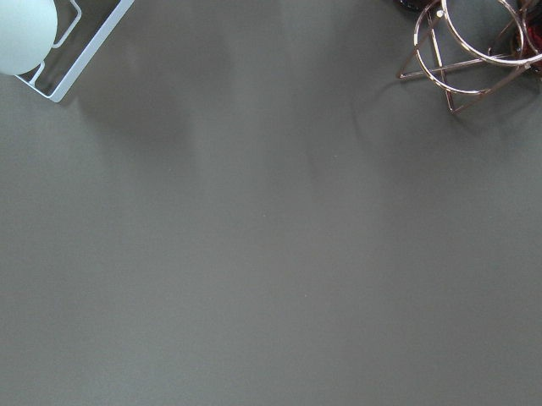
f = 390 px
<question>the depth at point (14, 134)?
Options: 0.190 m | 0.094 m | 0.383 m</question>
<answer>0.383 m</answer>
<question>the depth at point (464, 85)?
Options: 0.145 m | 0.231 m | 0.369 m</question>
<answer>0.369 m</answer>
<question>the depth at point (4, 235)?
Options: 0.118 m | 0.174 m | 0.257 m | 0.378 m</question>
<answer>0.378 m</answer>
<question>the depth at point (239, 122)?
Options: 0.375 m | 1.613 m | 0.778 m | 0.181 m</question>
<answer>0.375 m</answer>
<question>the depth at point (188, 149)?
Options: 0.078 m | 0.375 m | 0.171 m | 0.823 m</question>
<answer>0.375 m</answer>
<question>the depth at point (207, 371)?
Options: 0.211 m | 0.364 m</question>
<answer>0.364 m</answer>
